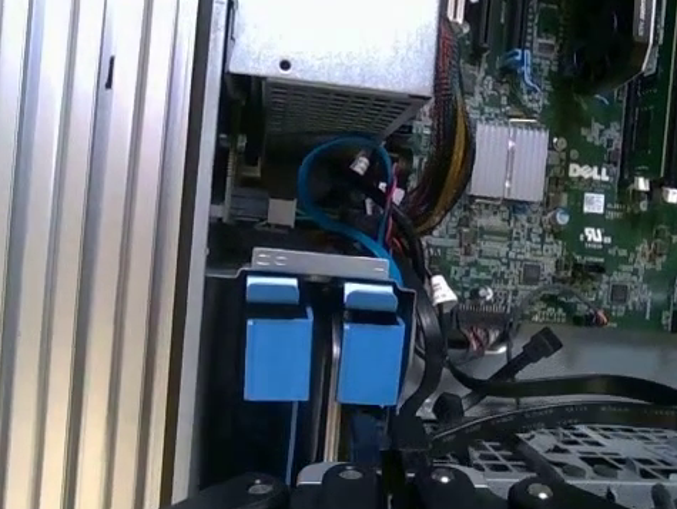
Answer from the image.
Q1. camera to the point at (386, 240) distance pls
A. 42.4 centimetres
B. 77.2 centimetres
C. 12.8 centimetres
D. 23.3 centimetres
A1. D

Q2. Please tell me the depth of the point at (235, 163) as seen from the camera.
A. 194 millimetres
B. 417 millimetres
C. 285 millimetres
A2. A

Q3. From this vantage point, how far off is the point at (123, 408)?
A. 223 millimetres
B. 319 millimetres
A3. B

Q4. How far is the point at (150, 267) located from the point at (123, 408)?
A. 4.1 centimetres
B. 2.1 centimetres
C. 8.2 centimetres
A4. C

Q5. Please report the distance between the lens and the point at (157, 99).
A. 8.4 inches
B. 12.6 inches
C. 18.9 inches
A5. B

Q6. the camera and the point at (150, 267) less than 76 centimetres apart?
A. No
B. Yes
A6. B

